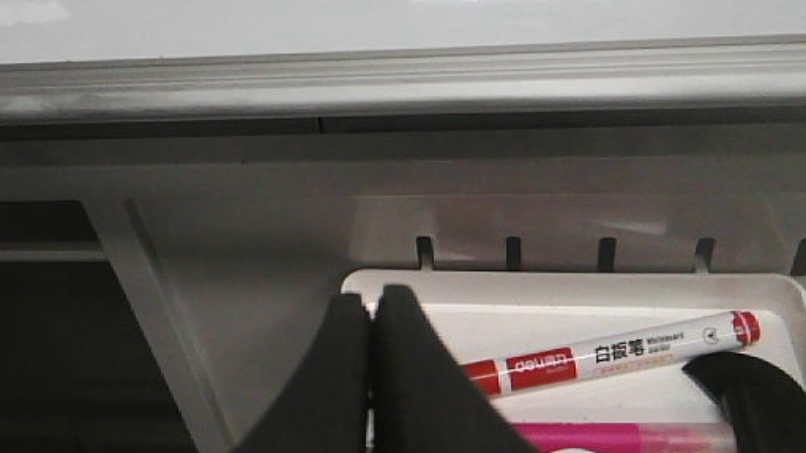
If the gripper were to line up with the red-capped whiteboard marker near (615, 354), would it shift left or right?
Right
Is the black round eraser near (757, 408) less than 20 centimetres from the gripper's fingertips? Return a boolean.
False
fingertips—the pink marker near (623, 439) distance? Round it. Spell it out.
Twenty-two centimetres
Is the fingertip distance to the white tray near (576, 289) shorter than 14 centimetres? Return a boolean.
False
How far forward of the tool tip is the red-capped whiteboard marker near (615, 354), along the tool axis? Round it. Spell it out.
Eighteen centimetres
